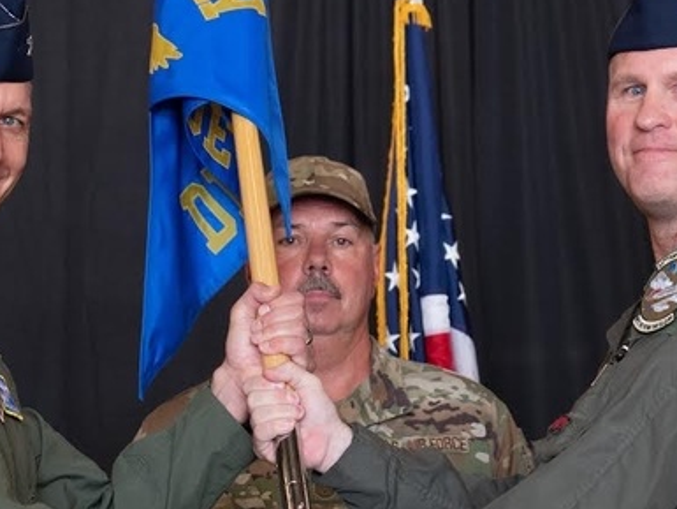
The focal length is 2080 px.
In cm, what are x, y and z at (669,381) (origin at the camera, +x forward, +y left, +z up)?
(260, -41, -16)

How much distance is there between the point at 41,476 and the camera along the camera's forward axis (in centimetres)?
303

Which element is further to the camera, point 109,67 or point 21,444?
point 109,67

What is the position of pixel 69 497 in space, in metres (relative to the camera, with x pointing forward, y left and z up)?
(3.06, 0.40, -0.36)

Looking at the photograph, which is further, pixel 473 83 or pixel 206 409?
pixel 473 83

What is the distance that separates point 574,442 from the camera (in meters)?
2.64

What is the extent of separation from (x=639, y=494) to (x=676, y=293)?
27 centimetres

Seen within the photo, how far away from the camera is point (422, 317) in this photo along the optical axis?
417 centimetres

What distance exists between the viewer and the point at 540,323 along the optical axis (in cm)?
462

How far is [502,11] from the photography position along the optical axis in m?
4.71

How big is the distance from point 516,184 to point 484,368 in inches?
16.6

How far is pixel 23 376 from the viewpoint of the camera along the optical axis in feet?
14.9

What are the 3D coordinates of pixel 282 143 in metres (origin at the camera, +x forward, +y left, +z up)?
(2.98, 0.08, 0.16)

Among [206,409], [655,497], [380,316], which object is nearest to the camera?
[655,497]

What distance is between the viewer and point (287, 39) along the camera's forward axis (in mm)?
4658

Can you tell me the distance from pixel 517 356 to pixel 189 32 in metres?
1.91

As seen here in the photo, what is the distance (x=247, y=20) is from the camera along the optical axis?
9.51 ft

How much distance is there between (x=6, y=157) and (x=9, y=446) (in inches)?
15.6

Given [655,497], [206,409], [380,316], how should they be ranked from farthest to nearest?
[380,316], [206,409], [655,497]

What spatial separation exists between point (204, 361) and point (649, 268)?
1.01m

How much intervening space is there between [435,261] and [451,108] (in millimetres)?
574

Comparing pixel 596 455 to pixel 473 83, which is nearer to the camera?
pixel 596 455

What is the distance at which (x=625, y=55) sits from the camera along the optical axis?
2.97 metres
